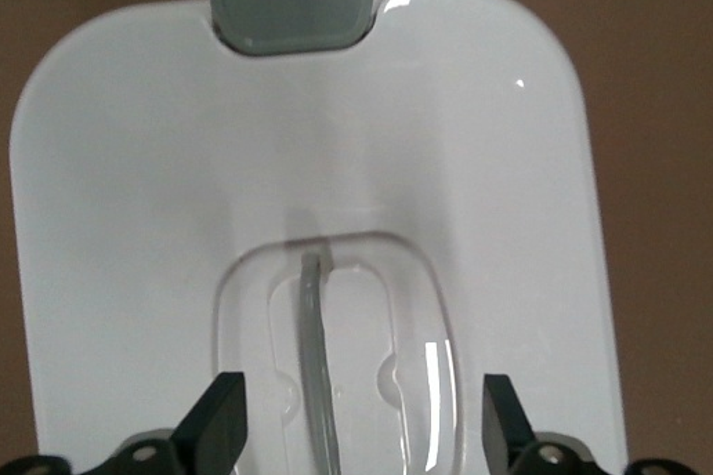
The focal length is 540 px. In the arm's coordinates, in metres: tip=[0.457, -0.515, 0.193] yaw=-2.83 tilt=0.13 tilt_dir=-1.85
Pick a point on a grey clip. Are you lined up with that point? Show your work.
Grey clip: pixel (289, 15)
Where the gripper would land: (362, 366)
Gap right in the picture ≈ -0.027 m
Gap up in the picture ≈ 0.142 m
Picture right, in the arm's axes = (cos(yaw), sin(yaw)) = (cos(-2.83), sin(-2.83)) = (-0.952, -0.307)
Picture up, in the arm's axes = (-sin(yaw), cos(yaw)) = (0.307, -0.952)
Move = gap right · picture right + gap up · picture up = -0.027 · (-0.952, -0.307) + 0.142 · (0.307, -0.952) = (0.069, -0.127) m
New position = tip + move = (0.457, -0.515) + (0.069, -0.127) = (0.526, -0.642) m
Length of the move = √(0.069² + (-0.127)²) = 0.145 m
Lined up (within 0.02 m)? 0.145 ≥ 0.02, so no
